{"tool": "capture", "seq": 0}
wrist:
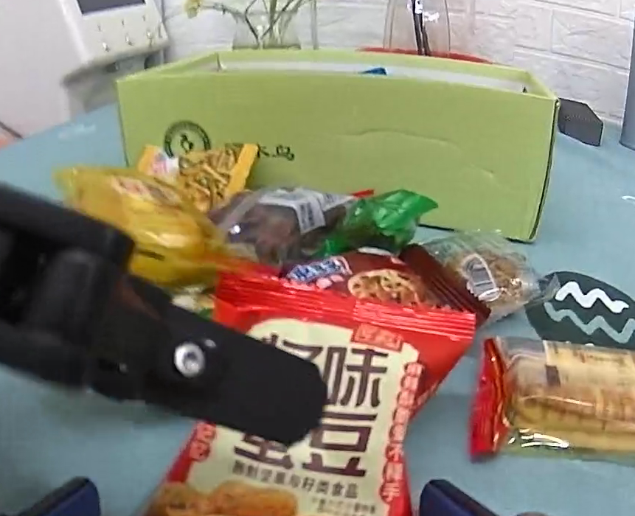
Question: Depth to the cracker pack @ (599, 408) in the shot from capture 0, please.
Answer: 16.9 cm

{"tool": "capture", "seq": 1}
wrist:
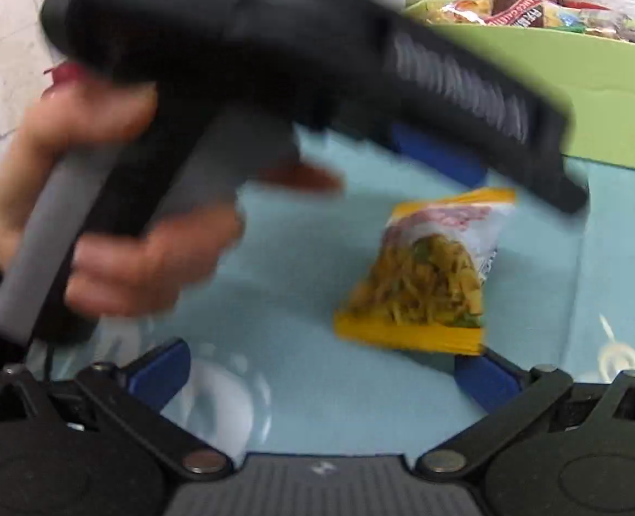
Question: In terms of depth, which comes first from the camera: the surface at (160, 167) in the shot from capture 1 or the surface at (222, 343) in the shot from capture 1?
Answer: the surface at (160, 167) in the shot from capture 1

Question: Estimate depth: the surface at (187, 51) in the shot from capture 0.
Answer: 96.8 cm

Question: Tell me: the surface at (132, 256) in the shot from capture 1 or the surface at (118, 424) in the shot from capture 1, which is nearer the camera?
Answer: the surface at (118, 424) in the shot from capture 1

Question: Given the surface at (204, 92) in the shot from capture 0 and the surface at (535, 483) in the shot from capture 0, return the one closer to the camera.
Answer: the surface at (535, 483) in the shot from capture 0

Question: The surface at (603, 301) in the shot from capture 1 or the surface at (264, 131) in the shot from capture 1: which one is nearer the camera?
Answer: the surface at (264, 131) in the shot from capture 1

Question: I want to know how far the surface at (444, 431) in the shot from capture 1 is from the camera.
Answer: 12.8 cm

